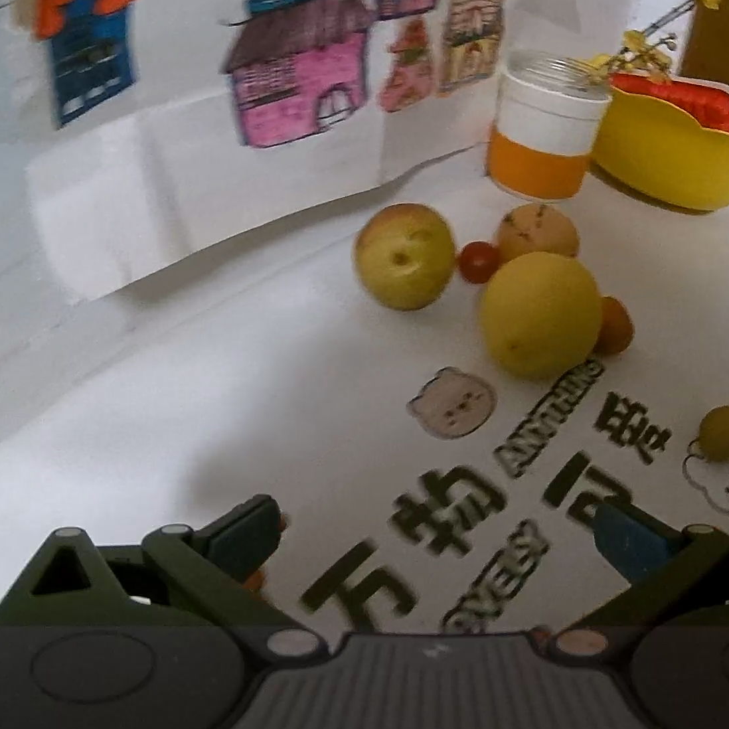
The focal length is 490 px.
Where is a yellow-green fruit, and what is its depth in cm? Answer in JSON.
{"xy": [404, 255], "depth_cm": 21.9}
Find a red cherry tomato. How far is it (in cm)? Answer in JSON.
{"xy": [478, 261], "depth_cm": 26.9}
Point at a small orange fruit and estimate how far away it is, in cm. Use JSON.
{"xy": [617, 324], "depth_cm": 23.7}
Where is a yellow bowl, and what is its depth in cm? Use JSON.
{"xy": [672, 159], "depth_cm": 33.9}
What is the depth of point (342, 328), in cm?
23.9
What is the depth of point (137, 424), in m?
0.18
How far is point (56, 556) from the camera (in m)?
0.07
